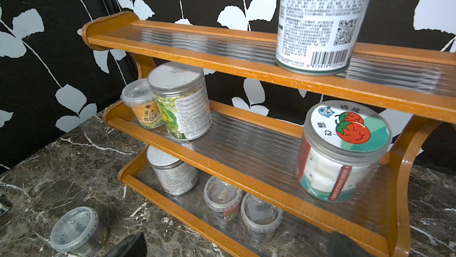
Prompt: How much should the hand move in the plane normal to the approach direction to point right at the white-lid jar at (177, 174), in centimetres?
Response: The in-plane displacement from the gripper axis to the white-lid jar at (177, 174) amounts to 11.3 cm to the left and 14.6 cm down.

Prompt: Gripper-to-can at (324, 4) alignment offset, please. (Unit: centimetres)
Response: Correction is 6.6 cm to the right and 10.4 cm up.

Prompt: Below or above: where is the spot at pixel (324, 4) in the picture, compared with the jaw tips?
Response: In the picture, the spot at pixel (324, 4) is above the jaw tips.

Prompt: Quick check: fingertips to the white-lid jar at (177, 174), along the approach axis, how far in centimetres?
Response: Estimated 23.5 cm.

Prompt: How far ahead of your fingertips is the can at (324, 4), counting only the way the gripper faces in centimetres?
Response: The can at (324, 4) is 10.5 cm ahead.

